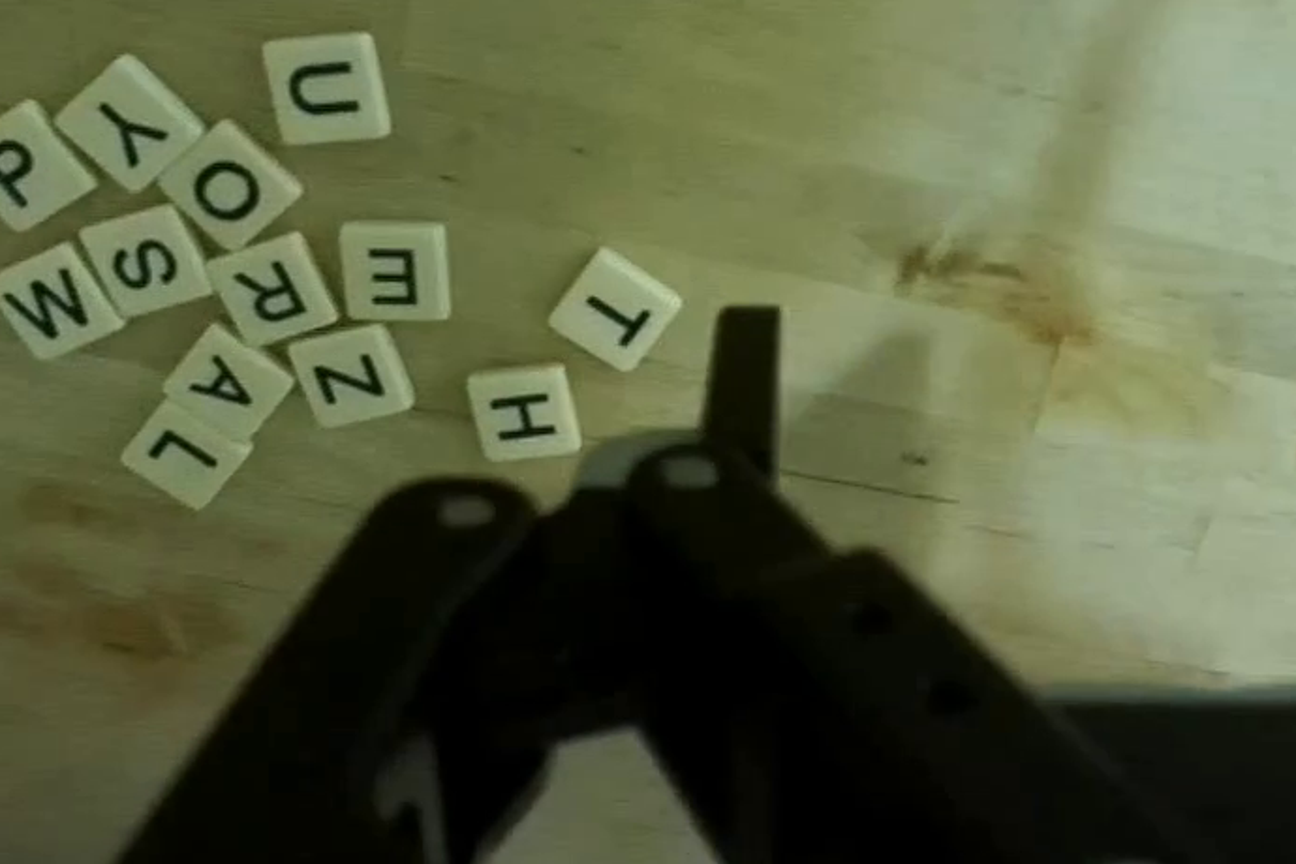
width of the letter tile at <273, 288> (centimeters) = 2.0
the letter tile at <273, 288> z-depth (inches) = 10.0
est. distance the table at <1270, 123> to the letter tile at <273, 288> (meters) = 0.184
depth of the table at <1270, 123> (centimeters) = 24.9
